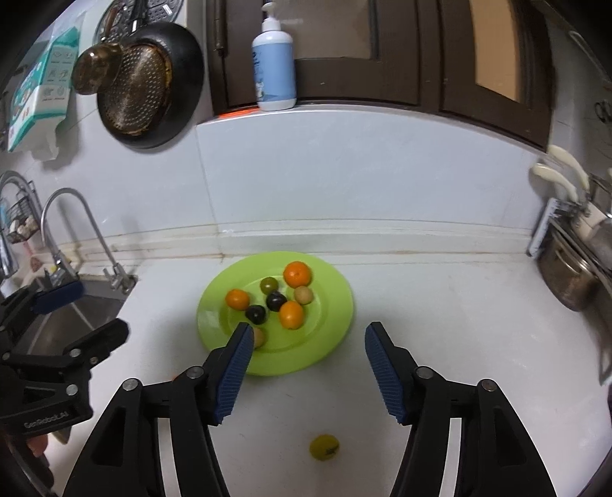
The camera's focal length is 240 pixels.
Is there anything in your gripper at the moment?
No, my gripper is open with nothing between its jaws.
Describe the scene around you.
I'm looking at a white kitchen counter with a green plate of small orange, dark and tan round items, and a single yellowish round fruit lies on the counter nearer to me. A sink with curved faucets is on the left, with pans hanging on the wall above it. Dark cabinets and a blue and white pump bottle are at the top, and pots and utensils are on the right.
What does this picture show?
It shows a kitchen counter with a green plate of small round fruits, seen past the open jaws of a black gripper.
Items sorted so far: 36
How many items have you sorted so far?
36 items
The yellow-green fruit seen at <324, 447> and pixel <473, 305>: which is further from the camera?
Pixel <473, 305>.
